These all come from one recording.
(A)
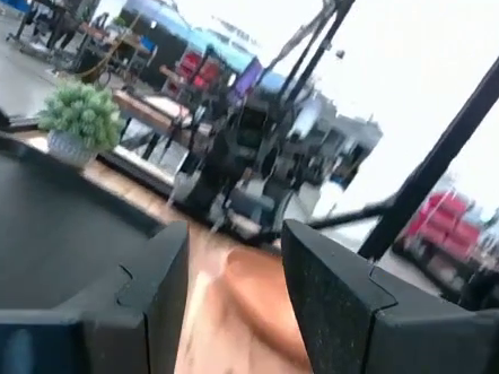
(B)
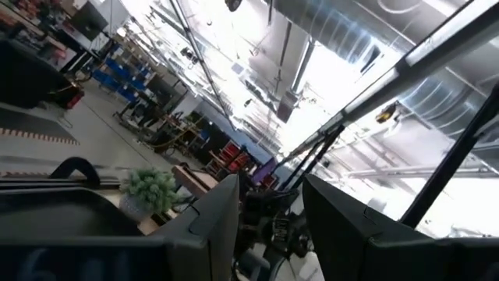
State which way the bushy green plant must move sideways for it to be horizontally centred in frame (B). right
